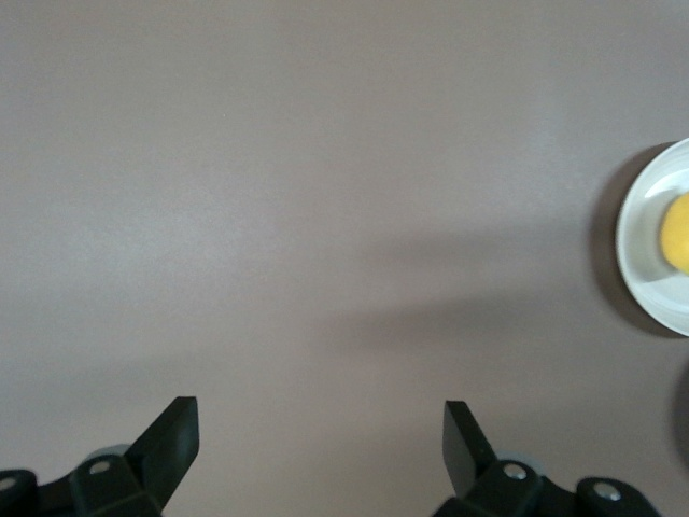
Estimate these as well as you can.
<question>how should u move the fingers to reach the beige-white plate at 643,240 (side, height, depth)
A. 29.9 cm to the right, 6.3 cm up, 24.7 cm forward
B. 29.9 cm to the left, 6.3 cm up, 24.7 cm forward
C. 29.9 cm to the right, 6.3 cm down, 24.7 cm forward
D. 29.9 cm to the left, 6.3 cm down, 24.7 cm forward</question>
<answer>A</answer>
